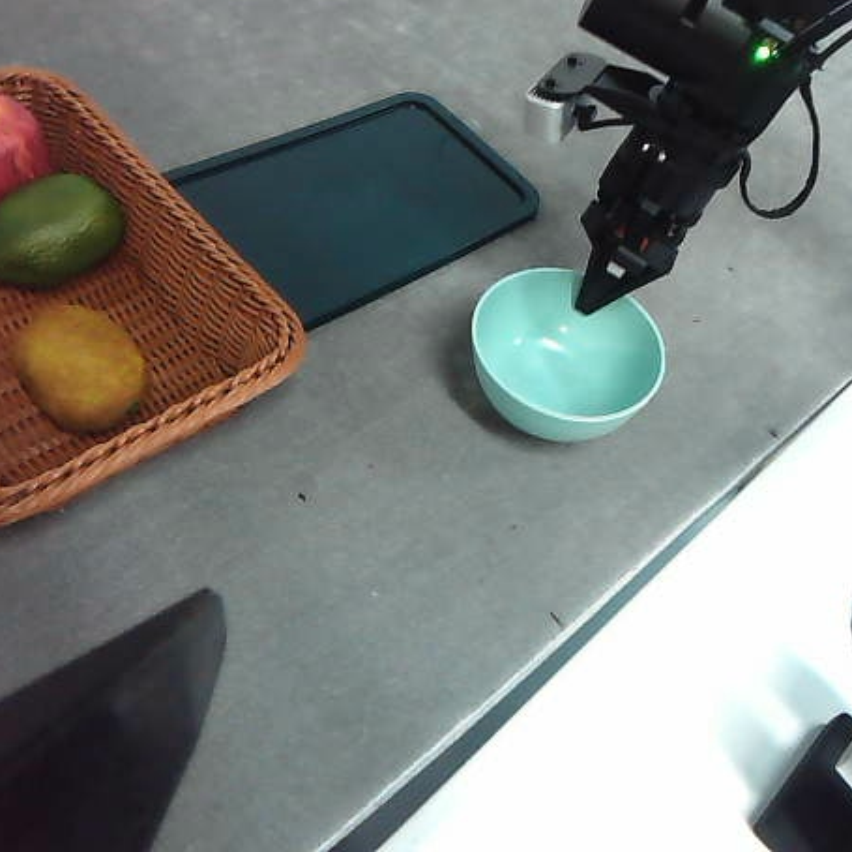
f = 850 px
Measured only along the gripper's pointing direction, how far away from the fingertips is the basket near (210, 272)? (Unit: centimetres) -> 37.7 cm
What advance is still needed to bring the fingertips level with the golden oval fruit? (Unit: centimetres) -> 30.6 cm
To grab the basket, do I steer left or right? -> left
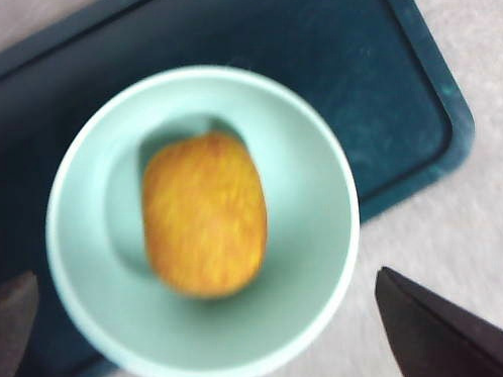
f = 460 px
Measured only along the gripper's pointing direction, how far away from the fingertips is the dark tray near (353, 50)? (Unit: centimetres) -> 13.8 cm
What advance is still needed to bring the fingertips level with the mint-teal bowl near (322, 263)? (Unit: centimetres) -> 6.2 cm
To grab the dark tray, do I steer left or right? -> right
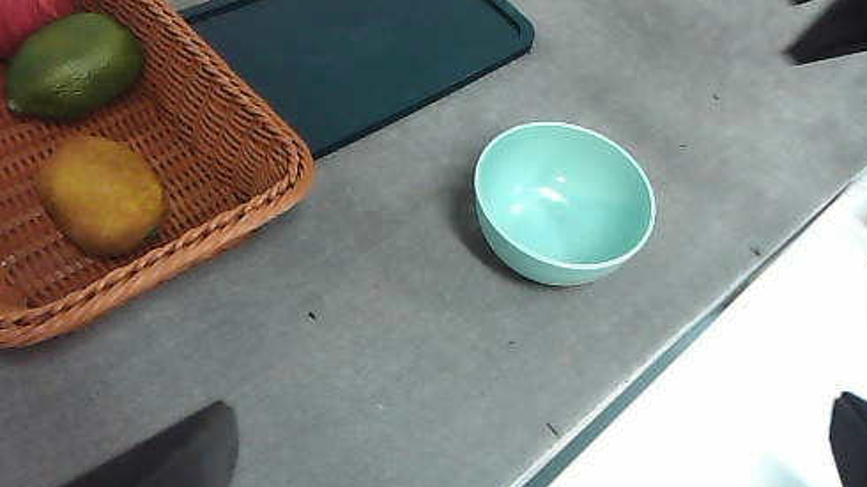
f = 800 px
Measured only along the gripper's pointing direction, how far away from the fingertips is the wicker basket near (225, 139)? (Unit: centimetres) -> 37.6 cm
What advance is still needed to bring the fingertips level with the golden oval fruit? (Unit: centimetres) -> 30.5 cm
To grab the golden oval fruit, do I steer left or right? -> left
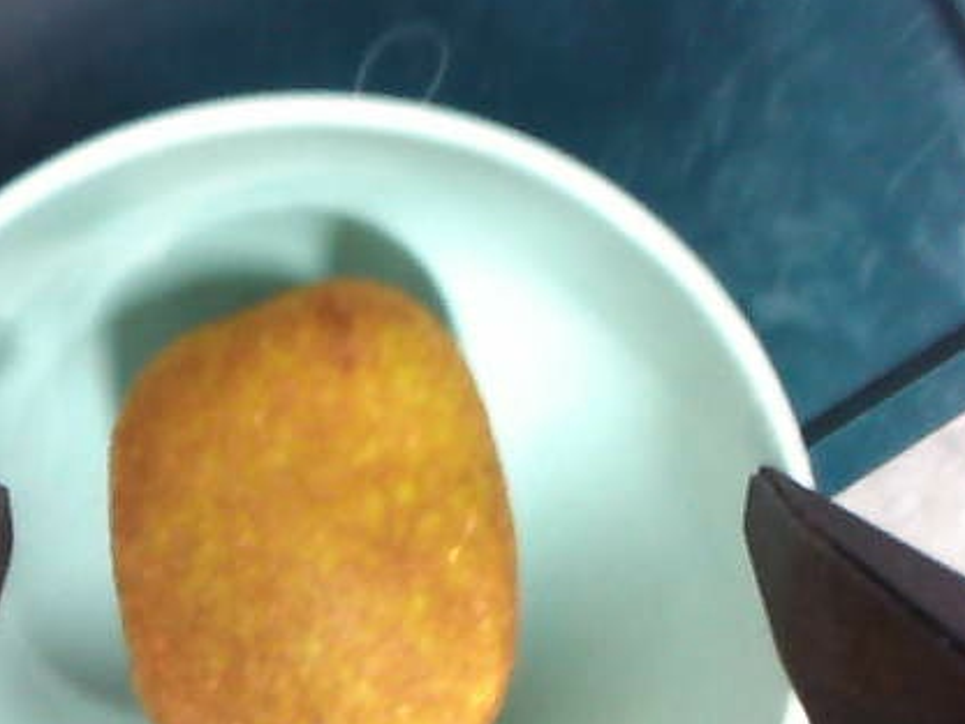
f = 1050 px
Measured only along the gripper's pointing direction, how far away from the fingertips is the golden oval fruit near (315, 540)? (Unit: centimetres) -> 0.6 cm
